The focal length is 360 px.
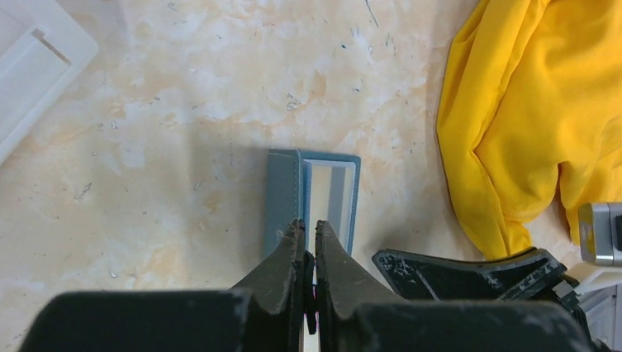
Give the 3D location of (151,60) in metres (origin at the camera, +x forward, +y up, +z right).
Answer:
(0.210, 0.068, -0.094)

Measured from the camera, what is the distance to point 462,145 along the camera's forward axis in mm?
306

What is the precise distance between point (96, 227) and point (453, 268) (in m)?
0.234

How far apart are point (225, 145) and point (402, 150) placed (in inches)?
6.16

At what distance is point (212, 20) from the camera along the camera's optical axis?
22.4cm

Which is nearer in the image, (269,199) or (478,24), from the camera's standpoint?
(269,199)

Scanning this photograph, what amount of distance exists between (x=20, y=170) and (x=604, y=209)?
1.140 feet

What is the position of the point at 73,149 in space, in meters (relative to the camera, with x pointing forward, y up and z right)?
(0.195, 0.015, -0.130)

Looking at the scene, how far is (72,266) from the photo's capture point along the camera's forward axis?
19.9 cm

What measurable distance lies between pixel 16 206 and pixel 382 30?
27.1 cm

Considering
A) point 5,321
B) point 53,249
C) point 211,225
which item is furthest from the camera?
point 211,225

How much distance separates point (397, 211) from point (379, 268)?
2.20 inches

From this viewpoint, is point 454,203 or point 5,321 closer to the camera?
point 5,321

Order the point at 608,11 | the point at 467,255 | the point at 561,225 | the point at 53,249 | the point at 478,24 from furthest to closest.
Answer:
the point at 561,225 → the point at 467,255 → the point at 478,24 → the point at 608,11 → the point at 53,249

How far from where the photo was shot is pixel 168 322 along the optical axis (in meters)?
0.037

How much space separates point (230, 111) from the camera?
23.6 cm

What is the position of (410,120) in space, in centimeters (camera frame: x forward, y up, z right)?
(31.3, 4.9, 8.7)

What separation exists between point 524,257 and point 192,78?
24.4cm

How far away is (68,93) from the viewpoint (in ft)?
0.629

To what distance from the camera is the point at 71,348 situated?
1.23 inches

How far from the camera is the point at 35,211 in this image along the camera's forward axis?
189mm

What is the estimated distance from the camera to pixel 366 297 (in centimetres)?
7.7

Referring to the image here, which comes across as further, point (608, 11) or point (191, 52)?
point (608, 11)
